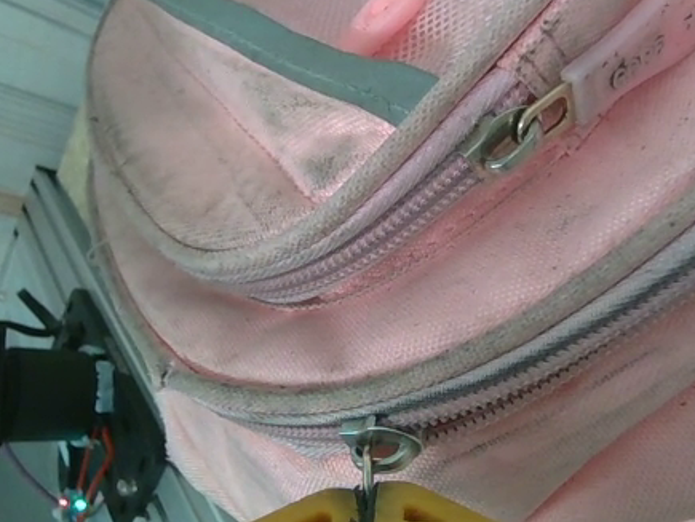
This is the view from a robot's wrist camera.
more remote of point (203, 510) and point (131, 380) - Point (131, 380)
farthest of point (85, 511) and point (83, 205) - Point (83, 205)
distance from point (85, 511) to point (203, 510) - 14 cm
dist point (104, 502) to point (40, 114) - 40 cm
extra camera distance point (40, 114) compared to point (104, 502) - 22 cm
